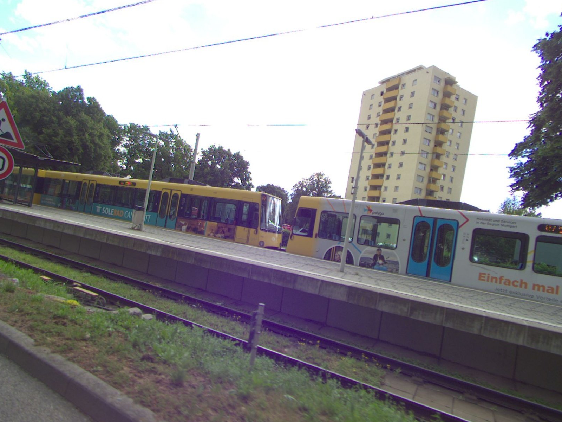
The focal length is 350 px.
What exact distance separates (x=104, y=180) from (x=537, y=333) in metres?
22.1

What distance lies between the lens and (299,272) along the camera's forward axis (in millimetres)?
8280

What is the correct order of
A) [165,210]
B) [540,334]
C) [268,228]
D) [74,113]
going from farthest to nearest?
[74,113] > [165,210] > [268,228] > [540,334]

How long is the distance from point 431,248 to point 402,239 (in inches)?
40.5

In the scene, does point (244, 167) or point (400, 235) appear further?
point (244, 167)

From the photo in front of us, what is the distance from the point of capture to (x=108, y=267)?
10986mm

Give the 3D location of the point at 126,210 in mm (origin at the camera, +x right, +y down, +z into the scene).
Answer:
(-9075, -33, 20055)

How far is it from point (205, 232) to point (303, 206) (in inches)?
211

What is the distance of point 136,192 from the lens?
19891 mm

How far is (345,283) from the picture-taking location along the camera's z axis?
736 cm

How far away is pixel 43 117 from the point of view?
39.5 m

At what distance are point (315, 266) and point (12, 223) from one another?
43.6 ft

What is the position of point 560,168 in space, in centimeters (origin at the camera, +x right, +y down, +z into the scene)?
(1240, -180, 1590)

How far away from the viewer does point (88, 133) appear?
134 ft

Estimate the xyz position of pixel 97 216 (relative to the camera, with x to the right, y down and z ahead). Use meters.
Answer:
(-10.88, 0.33, 20.16)

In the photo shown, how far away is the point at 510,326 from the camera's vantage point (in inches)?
230

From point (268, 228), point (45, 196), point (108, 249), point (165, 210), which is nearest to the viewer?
point (108, 249)

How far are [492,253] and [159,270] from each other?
1066 centimetres

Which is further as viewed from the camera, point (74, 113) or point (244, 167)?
point (244, 167)

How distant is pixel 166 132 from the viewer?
231 feet

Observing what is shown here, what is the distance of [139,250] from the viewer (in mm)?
10022

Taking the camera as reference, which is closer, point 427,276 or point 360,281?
point 360,281

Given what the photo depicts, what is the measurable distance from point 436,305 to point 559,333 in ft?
5.81
